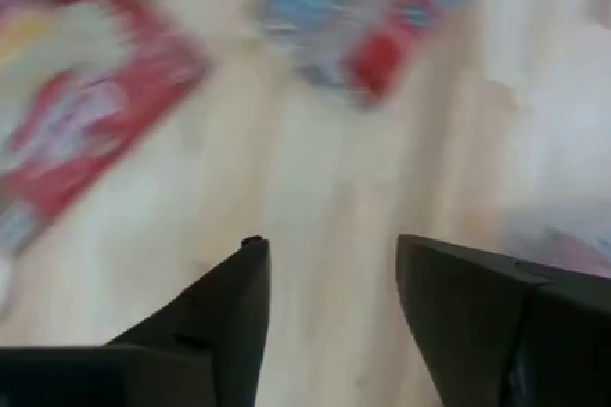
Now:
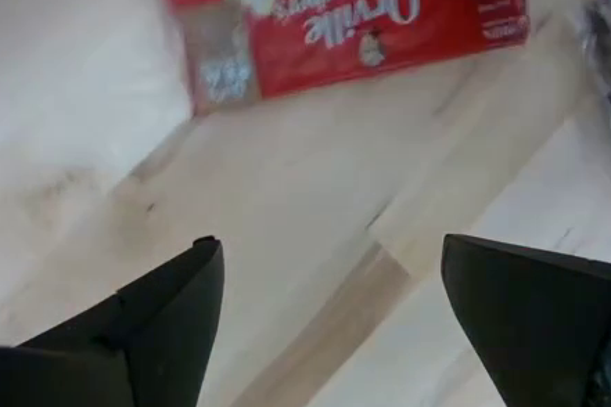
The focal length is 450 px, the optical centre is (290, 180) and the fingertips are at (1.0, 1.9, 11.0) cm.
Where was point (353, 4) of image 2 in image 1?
[75, 119]
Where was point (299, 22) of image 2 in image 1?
[43, 156]
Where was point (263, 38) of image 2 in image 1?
[24, 182]
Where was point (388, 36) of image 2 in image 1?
[113, 124]
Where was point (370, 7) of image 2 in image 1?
[87, 114]
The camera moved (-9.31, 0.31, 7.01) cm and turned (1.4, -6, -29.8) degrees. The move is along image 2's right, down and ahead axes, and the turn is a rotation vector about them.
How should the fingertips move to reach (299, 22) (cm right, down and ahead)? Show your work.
In image 1: (43, 156)
Lens distortion: small
With the camera's turn undone = (43, 156) rotated by (-1.4, 6, 29.8) degrees = (139, 65)
Shift in x = 139 - 299 = -160 px
Pixels from centre = 139 - 290 = -151 px
Depth = (focal length × move right - pixels from centre × move ahead) / shift = (450 × (-9.31) - (-151) × 7.01) / (-160) = (-4189.5 - (-1058.51)) / (-160) = -3130.99 / (-160) = 19.6 cm
Right of the camera = (x - centre x) × depth / focal length = (299 - 290) × 19.6 / 450 = 0.4 cm
Down from the camera = (y - centre y) × depth / focal length = (22 - 180) × 19.6 / 450 = -6.9 cm
Offset = (right, down, depth) - fingertips = (0.4, -6.9, 19.6) - (1.0, 1.9, 11.0) = (-0.6, -8.8, 8.6) cm
Would the fingertips close on that exact spot? no
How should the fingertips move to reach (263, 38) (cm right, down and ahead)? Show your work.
In image 1: (24, 182)
Lens distortion: small
With the camera's turn undone = (24, 182) rotated by (-1.4, 6, 29.8) degrees = (112, 78)
Shift in x = 112 - 263 = -151 px
Pixels from centre = 112 - 290 = -178 px
Depth = (focal length × move right - pixels from centre × move ahead) / shift = (450 × (-9.31) - (-178) × 7.01) / (-151) = (-4189.5 - (-1247.78)) / (-151) = -2941.72 / (-151) = 19.5 cm
Right of the camera = (x - centre x) × depth / focal length = (263 - 290) × 19.5 / 450 = -1.2 cm
Down from the camera = (y - centre y) × depth / focal length = (38 - 180) × 19.5 / 450 = -6.2 cm
Offset = (right, down, depth) - fingertips = (-1.2, -6.2, 19.5) - (1.0, 1.9, 11.0) = (-2.2, -8.1, 8.5) cm
Would the fingertips close on that exact spot? no
